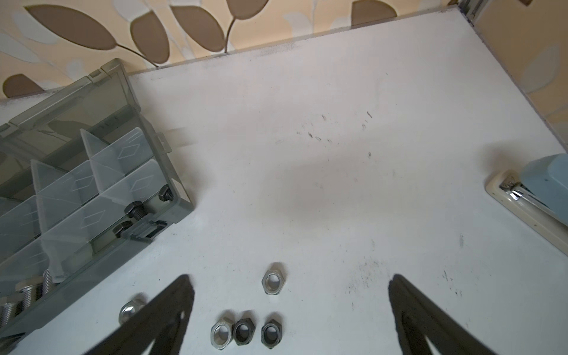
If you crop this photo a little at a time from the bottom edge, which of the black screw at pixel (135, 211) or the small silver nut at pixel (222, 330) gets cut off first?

the small silver nut

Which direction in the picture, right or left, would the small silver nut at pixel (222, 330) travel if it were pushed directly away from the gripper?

left

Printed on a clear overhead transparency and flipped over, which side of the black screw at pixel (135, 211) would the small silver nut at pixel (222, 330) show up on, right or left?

left

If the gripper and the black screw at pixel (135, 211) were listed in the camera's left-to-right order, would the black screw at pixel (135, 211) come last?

no

